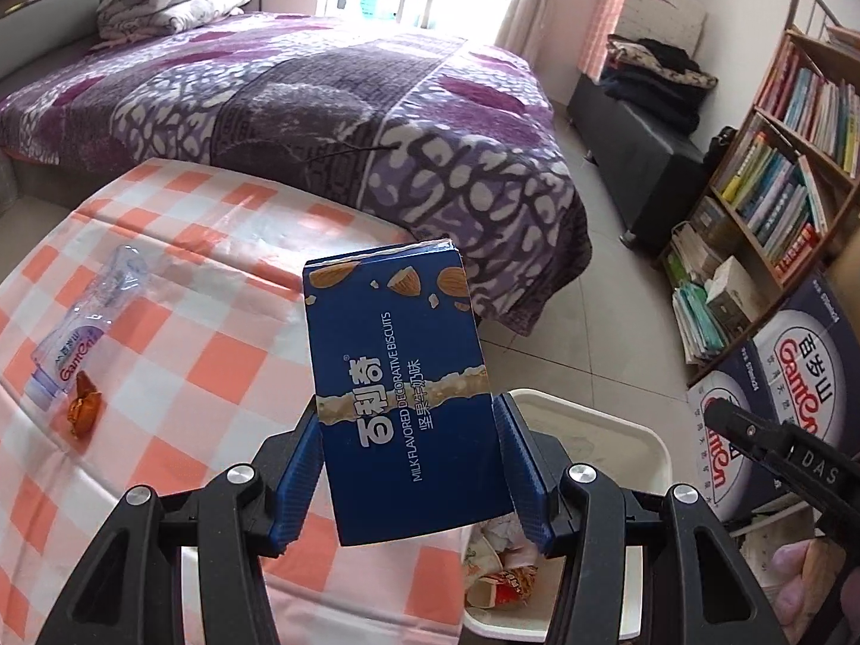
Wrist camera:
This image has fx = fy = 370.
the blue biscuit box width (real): 2.1 in.
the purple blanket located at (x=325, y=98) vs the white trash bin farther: The purple blanket.
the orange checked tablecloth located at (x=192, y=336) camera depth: 11.5 in.
